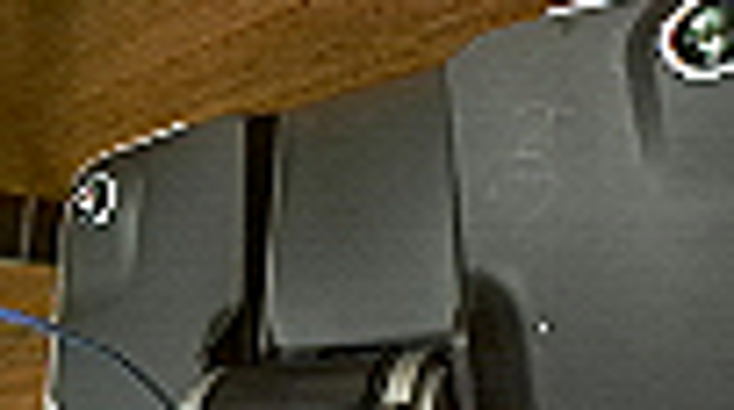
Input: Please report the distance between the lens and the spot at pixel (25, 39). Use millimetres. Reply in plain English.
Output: In camera coordinates, the spot at pixel (25, 39) has a depth of 1034 mm.
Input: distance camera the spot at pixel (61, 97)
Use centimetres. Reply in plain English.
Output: From where the picture was taken, the spot at pixel (61, 97) is about 92.4 cm away.
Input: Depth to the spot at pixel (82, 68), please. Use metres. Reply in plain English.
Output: In this image, the depth of the spot at pixel (82, 68) is roughly 0.891 m.
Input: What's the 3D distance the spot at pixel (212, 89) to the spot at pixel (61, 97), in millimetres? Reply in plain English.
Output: The distance separating the spot at pixel (212, 89) and the spot at pixel (61, 97) is roughly 299 mm.
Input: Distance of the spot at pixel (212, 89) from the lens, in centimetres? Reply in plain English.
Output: The distance between the lens and the spot at pixel (212, 89) is 76.3 cm.
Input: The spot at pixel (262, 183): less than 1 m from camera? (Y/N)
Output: Y.
